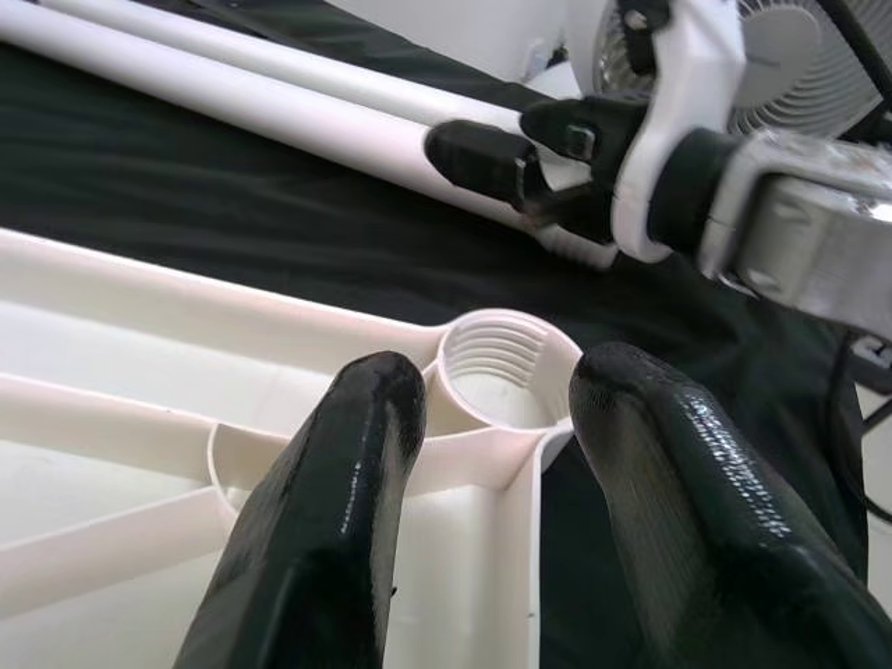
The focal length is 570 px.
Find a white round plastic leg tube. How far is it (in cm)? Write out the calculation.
Position in the image: (382, 145)
Endpoints: (253, 131), (272, 80)
Size in the image = √((272 - 253)² + (131 - 80)²) = 54 px
Real size ≈ 2.9 cm
Distance from the camera = focal length · real size / size in the image = 570 · 2.9 / 54 = 30.6 cm
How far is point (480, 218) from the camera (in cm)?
30.1
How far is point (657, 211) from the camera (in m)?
0.194
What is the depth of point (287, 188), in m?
0.294
